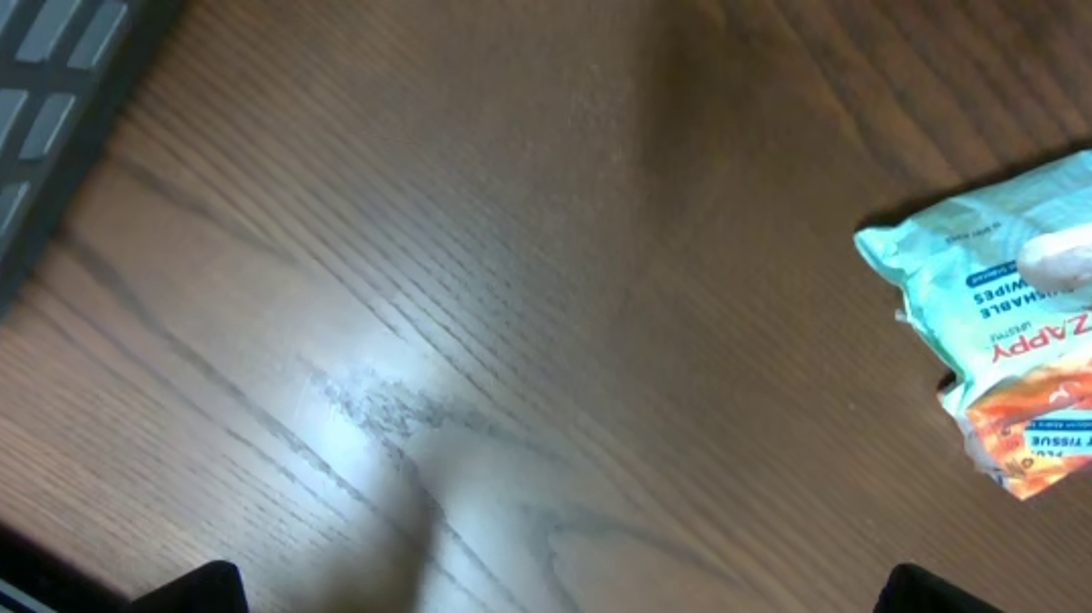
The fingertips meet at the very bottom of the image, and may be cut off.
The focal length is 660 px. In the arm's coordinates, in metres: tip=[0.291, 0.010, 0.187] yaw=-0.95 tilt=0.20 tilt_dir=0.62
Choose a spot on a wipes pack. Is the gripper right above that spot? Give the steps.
Wipes pack: pixel (1042, 252)
Going straight down, the gripper lands at: (559, 329)
Offset right in the picture ≈ 0.179 m
Offset up in the picture ≈ 0.038 m
Picture right, in the arm's axes = (cos(yaw), sin(yaw)) = (cos(-0.95), sin(-0.95)) = (0.582, -0.813)
Picture up, in the arm's axes = (-sin(yaw), cos(yaw)) = (0.813, 0.582)
Move = offset right × picture right + offset up × picture up = 0.179 × (0.582, -0.813) + 0.038 × (0.813, 0.582) = (0.135, -0.123) m
New position = tip + move = (0.291, 0.010) + (0.135, -0.123) = (0.426, -0.113) m
Distance to move = √(0.135² + (-0.123)²) = 0.183 m
Lined up (within 0.02 m)? 0.183 ≥ 0.02, so no
